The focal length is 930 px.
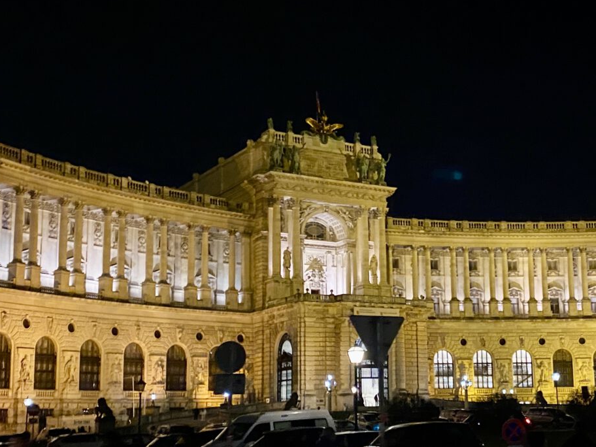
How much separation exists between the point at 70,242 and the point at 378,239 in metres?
23.7

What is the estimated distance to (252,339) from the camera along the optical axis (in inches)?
2929

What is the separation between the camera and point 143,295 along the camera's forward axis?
71.2 metres

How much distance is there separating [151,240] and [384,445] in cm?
6122

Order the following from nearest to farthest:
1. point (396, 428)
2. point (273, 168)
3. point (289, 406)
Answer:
point (396, 428)
point (289, 406)
point (273, 168)

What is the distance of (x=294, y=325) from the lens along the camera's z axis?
68948 mm

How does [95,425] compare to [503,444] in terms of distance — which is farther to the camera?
[95,425]

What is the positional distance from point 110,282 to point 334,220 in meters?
18.7

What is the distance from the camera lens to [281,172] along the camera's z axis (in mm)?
73023

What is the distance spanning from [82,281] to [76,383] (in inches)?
289

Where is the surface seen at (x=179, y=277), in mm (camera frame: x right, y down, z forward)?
(-9183, 4236, 74273)

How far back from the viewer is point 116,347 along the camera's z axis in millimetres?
66986

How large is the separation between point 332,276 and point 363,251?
177 inches

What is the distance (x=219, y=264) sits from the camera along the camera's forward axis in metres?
76.2

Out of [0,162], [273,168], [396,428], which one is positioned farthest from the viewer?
[273,168]

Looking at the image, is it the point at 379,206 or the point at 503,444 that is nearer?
the point at 503,444

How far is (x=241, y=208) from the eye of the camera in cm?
7788

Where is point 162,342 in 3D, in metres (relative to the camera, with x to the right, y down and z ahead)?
(-9.90, 8.80, 69.89)

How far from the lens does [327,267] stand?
78.2 meters

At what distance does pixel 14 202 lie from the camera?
6414 centimetres

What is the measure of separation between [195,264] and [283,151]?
11237 millimetres

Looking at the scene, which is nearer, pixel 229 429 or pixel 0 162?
pixel 229 429

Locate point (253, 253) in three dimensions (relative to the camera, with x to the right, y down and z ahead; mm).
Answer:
(-3593, 2491, 76937)
